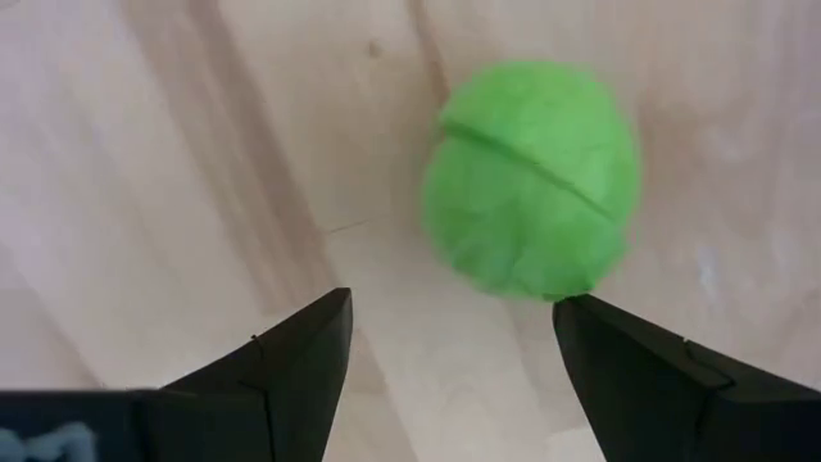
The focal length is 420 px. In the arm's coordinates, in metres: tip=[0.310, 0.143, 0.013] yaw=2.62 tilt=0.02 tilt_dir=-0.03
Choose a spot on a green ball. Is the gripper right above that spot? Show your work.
Green ball: pixel (534, 173)
Where the gripper would land: (446, 268)
Offset right in the picture: about 0.014 m
Offset up in the picture: about 0.037 m
Picture right, in the arm's axes = (cos(yaw), sin(yaw)) = (cos(2.62), sin(2.62)) = (-0.867, 0.498)
Picture up, in the arm's axes = (-sin(yaw), cos(yaw)) = (-0.498, -0.867)
Move = offset right * picture right + offset up * picture up = 0.014 * (-0.867, 0.498) + 0.037 * (-0.498, -0.867) = (-0.031, -0.025) m
New position = tip + move = (0.310, 0.143) + (-0.031, -0.025) = (0.279, 0.118) m
Distance to move = sqrt((-0.031)^2 + (-0.025)^2) = 0.040 m
Lined up (within 0.02 m)? 0.040 >= 0.02, so no
